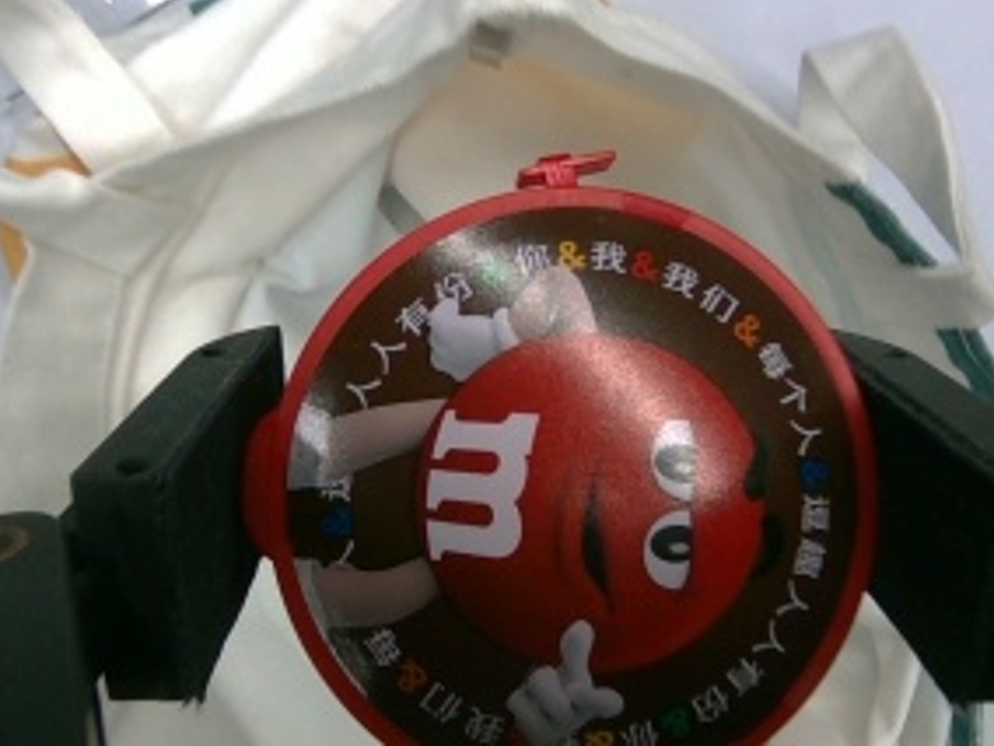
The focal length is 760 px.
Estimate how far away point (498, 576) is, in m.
0.069
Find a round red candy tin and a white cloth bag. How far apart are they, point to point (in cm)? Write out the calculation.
Round red candy tin: pixel (565, 506), depth ~ 6.8 cm
White cloth bag: pixel (414, 61), depth ~ 14.7 cm
Difference across the image ~ 7.0 cm
Depth difference = 14.7 - 6.8 = 7.9 cm
Straight-line distance = sqrt(difference across the image**2 + depth difference**2) = sqrt(7.0**2 + 7.9**2) = 10.6 cm
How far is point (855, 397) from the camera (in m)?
0.071
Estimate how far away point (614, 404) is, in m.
0.068
